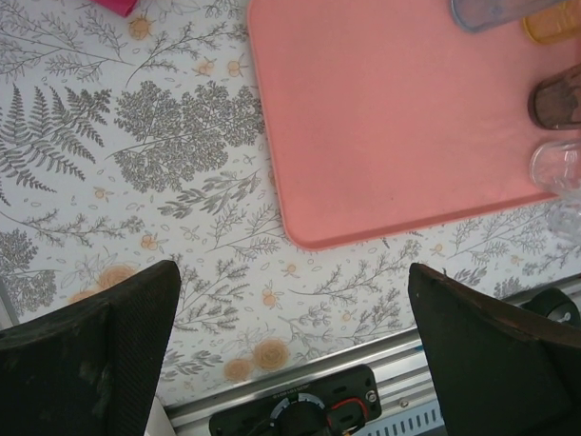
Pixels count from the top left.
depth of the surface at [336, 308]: 428 millimeters
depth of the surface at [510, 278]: 464 millimeters
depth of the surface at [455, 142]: 421 millimeters
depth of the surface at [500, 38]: 413 millimeters
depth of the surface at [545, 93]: 406 millimeters
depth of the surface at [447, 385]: 110 millimeters
